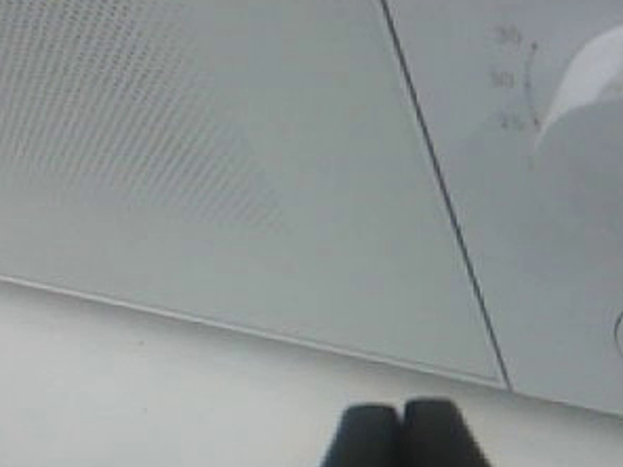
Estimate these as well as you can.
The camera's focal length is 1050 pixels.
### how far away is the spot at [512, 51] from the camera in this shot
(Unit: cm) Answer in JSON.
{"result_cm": 16.3}

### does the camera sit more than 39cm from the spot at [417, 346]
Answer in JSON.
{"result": false}

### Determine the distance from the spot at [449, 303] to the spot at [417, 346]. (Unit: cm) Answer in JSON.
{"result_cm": 2.3}

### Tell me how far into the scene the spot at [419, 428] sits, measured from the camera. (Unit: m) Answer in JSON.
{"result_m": 0.108}

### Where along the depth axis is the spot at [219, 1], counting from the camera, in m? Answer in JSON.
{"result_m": 0.187}

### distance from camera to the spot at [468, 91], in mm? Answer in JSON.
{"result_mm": 174}

